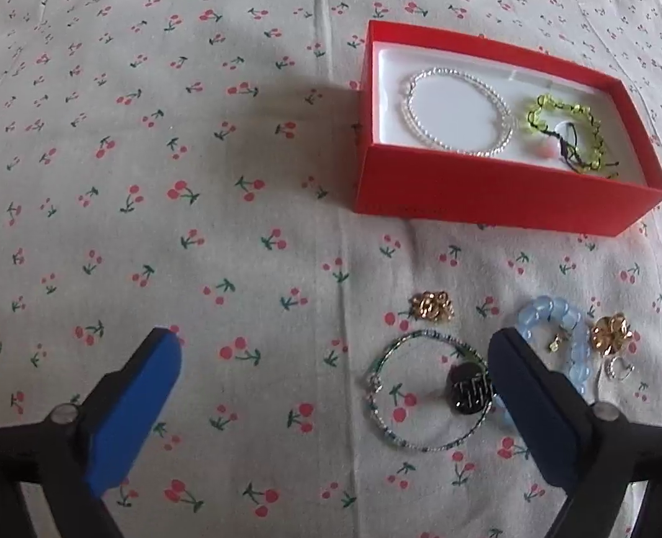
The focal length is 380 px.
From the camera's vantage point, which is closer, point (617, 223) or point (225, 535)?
point (225, 535)

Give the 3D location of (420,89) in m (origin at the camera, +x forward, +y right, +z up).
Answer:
(0.182, 0.048, 0.094)

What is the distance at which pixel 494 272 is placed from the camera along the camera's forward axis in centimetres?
18.7

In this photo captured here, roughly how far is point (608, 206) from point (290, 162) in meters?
0.177

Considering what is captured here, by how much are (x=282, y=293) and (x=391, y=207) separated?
6.7cm

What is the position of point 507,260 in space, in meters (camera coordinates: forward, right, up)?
(0.189, 0.094, 0.003)

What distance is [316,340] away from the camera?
171 mm

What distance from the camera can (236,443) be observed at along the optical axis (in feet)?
0.501

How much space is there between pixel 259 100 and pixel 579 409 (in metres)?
0.213

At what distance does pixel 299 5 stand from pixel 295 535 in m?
0.327

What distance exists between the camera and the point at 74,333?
16.0 centimetres

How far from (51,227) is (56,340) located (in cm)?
6.5

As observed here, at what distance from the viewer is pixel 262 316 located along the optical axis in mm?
171

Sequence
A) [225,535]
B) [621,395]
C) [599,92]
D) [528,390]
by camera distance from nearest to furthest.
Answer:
1. [528,390]
2. [225,535]
3. [621,395]
4. [599,92]

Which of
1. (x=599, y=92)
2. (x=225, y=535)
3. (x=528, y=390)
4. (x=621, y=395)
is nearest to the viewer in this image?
(x=528, y=390)

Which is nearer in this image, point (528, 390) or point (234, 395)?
point (528, 390)

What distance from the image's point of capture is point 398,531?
0.139 metres

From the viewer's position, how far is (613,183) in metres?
0.145

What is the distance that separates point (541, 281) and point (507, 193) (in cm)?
5.9

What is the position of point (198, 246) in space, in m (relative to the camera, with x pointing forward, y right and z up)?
(0.176, -0.064, 0.010)

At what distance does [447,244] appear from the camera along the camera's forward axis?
0.628 feet

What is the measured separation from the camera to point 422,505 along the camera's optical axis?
0.145m

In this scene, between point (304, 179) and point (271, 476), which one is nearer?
point (271, 476)
